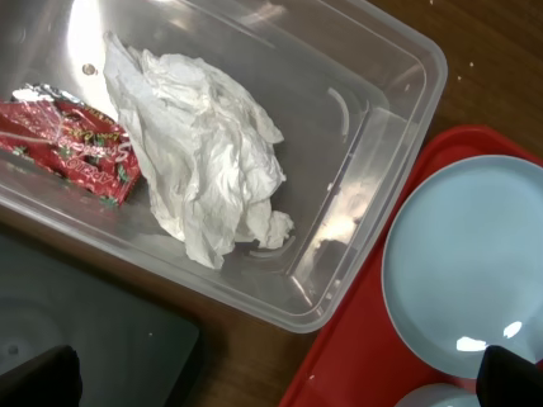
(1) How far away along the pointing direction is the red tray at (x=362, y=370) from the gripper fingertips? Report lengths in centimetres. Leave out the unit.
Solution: 18.7
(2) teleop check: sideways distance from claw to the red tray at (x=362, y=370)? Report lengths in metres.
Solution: right: 0.068
